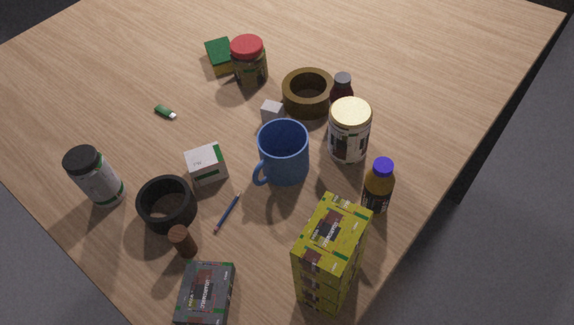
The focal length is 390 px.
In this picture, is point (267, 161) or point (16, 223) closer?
point (267, 161)

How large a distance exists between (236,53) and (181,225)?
14.83 inches

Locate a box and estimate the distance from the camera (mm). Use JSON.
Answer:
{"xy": [329, 253], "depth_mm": 438}

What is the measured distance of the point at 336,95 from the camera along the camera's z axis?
2.280 feet

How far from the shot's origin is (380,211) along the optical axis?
640mm

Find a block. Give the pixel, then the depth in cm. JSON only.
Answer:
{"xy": [271, 111], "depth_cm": 75.5}

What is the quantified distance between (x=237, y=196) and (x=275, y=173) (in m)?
0.080

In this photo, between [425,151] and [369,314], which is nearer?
[425,151]

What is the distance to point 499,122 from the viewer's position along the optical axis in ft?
4.182

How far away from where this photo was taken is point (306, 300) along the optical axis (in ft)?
1.838

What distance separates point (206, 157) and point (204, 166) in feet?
0.063

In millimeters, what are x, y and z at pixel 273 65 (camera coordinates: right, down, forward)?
(-32, -226, 902)

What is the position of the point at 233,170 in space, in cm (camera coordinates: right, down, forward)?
(-10.0, 1.5, 73.4)

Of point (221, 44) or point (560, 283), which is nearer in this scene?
point (221, 44)

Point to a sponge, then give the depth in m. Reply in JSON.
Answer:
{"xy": [219, 55], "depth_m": 0.881}

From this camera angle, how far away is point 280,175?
2.219 ft

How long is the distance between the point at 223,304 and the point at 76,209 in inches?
13.60

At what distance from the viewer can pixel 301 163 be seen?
0.667 meters

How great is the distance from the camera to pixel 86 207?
70.6cm

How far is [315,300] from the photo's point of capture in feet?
1.767
